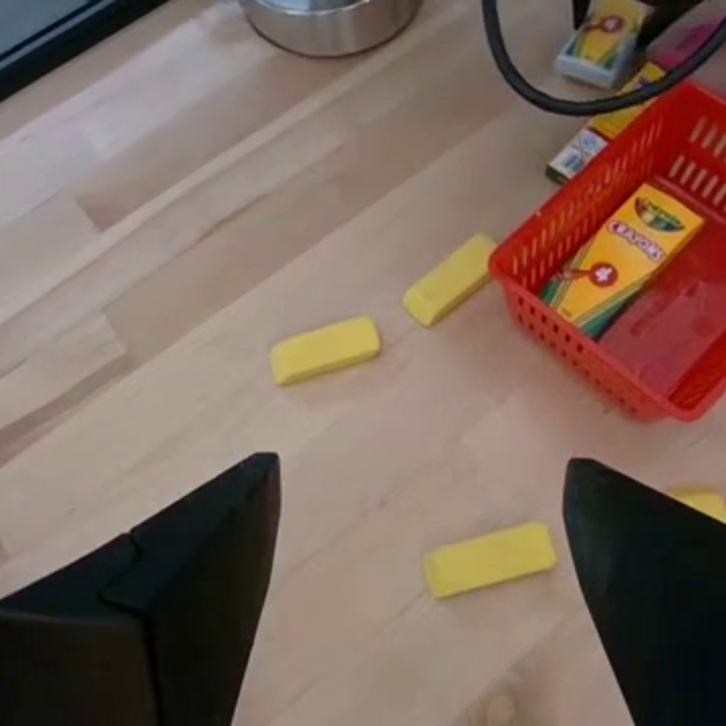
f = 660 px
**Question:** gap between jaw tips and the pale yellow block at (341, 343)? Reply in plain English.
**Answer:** Around 0.241 meters, I'd say.

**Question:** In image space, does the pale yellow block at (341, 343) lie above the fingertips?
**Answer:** Yes.

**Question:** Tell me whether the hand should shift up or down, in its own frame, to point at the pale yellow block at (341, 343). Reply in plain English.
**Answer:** Shift down.

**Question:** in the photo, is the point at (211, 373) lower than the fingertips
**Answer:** No.

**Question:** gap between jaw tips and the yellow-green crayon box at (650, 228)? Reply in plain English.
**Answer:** Around 0.292 meters, I'd say.

